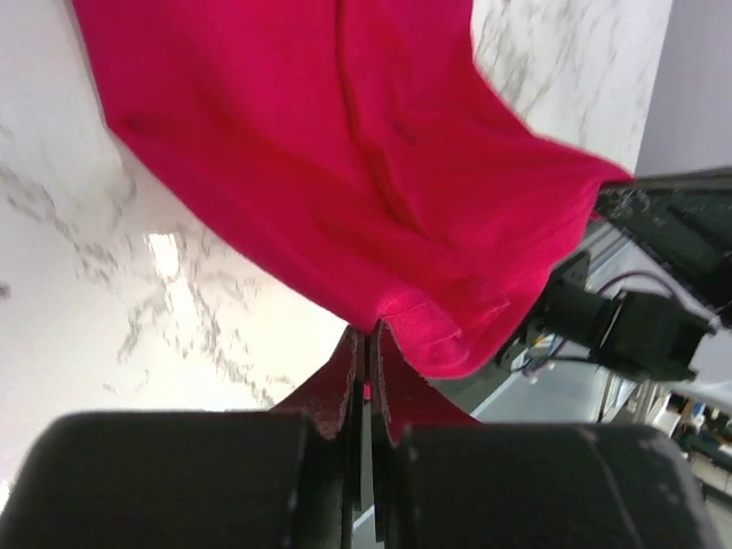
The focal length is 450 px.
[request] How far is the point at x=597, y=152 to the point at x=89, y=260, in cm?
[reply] 50.8 cm
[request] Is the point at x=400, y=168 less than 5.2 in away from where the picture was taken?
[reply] No
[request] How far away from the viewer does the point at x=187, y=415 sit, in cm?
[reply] 3.4 cm
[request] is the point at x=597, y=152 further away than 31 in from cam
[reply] No
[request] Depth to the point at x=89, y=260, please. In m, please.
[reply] 0.178 m
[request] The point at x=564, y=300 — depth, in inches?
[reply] 19.1 in
